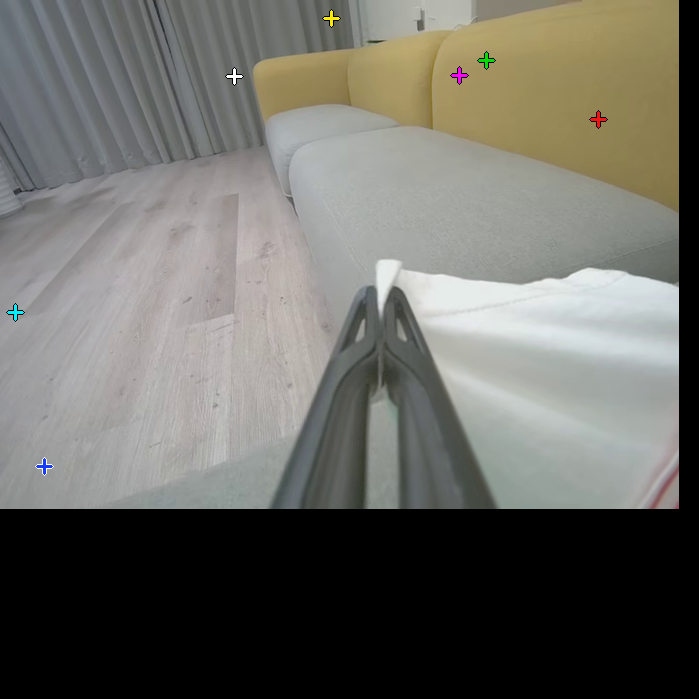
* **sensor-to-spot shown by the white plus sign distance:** 118.6 inches
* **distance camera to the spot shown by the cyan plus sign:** 49.3 inches
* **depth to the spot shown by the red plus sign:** 25.9 inches
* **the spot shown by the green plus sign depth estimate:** 38.8 inches
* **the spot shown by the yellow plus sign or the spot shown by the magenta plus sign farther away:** the spot shown by the yellow plus sign
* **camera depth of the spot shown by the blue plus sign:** 27.0 inches
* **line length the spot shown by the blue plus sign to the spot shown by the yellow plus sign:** 132.8 inches
